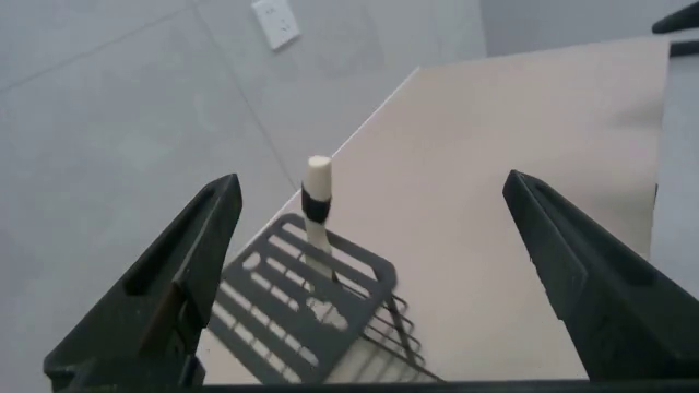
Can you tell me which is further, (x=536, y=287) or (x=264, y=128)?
(x=264, y=128)

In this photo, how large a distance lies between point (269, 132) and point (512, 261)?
1.615 feet

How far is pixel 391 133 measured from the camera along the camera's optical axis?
89.4 centimetres

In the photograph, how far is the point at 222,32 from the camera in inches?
23.89

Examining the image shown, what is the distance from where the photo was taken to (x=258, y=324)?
0.239m

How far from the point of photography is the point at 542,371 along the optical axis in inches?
13.74

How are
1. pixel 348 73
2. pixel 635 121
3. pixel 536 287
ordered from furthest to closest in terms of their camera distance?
1. pixel 348 73
2. pixel 635 121
3. pixel 536 287

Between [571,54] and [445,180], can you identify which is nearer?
[445,180]

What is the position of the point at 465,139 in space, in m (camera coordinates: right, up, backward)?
(0.251, 0.131, -0.756)

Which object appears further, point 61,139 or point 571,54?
point 571,54

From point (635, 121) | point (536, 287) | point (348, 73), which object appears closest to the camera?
point (536, 287)

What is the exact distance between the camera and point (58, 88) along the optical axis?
1.478 feet

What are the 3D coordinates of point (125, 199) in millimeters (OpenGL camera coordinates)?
(-329, 2, -521)

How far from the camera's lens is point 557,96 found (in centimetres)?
76.6

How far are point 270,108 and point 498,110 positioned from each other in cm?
50.8

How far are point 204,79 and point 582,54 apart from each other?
2.905 ft

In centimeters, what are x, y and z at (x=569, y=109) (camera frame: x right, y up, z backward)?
(44.9, 18.5, -71.2)

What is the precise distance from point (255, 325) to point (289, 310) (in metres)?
0.026

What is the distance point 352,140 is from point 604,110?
534 millimetres

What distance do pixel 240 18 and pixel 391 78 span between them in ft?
1.609

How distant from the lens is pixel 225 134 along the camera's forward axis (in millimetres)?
633

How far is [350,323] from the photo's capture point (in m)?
0.222

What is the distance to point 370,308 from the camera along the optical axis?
0.746 feet
